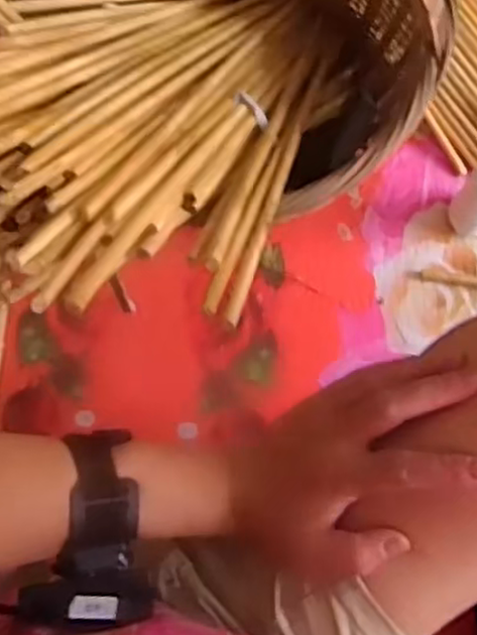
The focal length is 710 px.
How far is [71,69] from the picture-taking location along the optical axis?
0.60m

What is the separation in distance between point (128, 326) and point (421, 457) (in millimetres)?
504

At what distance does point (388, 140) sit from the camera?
1.944 feet

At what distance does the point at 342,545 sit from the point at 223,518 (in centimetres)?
7.1

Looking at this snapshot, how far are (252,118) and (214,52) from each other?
0.329 feet

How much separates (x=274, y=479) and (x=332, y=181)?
0.962 feet

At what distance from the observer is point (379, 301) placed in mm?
812

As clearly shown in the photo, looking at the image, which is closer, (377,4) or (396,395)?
(396,395)

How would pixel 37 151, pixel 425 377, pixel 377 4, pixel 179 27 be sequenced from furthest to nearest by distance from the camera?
1. pixel 377 4
2. pixel 179 27
3. pixel 37 151
4. pixel 425 377

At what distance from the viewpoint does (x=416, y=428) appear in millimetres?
383

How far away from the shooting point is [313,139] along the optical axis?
0.86m

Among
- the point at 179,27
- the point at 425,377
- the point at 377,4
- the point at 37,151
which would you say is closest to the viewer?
the point at 425,377

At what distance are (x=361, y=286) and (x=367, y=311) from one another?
0.102ft

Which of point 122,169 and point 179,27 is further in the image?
point 179,27

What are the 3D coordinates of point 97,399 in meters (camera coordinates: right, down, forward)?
(-0.156, 0.090, 0.814)

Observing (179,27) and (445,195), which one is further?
(445,195)

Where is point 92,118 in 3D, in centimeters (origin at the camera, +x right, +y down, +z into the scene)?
(-11.4, -15.7, 56.0)

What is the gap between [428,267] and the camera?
0.82 meters

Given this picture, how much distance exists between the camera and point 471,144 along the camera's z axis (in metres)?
0.82

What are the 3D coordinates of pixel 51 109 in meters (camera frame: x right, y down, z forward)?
(-0.143, -0.161, 0.553)

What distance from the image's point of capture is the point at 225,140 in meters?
0.61

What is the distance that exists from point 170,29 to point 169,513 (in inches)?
20.26

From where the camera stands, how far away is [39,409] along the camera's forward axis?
0.82m
